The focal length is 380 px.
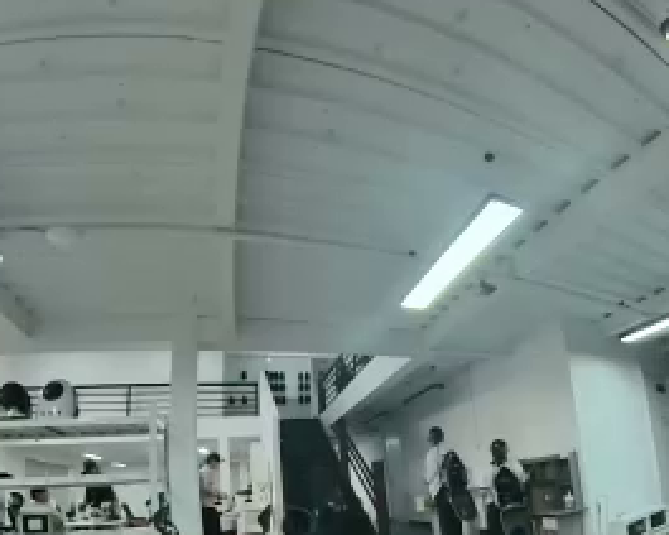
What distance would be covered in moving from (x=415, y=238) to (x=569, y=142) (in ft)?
3.985

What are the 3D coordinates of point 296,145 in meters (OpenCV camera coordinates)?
(-0.204, -0.633, 2.146)

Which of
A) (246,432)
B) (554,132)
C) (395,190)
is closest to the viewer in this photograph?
(554,132)

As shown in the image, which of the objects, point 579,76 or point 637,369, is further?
point 637,369

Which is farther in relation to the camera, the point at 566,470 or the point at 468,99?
the point at 566,470

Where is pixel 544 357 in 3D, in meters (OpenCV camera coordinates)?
(2.298, 0.888, 3.754)

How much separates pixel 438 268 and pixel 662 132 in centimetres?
152.9

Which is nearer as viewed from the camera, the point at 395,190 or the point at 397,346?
the point at 395,190

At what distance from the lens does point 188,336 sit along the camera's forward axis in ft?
12.043

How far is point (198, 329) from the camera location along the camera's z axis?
147.54 inches

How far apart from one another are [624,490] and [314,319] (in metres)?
3.860

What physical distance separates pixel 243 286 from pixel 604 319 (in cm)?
390.2

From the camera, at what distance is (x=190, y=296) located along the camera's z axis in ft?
11.324

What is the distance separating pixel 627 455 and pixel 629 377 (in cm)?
102.8

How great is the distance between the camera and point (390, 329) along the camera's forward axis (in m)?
4.160

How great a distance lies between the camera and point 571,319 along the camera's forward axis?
3744mm

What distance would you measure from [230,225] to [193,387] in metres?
1.805

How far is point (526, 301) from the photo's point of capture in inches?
139.43

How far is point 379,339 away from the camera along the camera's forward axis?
160.27 inches

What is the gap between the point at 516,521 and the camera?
2856 millimetres

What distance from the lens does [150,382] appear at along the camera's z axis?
783.0 centimetres

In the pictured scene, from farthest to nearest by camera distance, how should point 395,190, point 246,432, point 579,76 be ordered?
1. point 246,432
2. point 395,190
3. point 579,76

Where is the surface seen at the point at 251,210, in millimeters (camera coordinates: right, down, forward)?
(-515, -358, 2582)
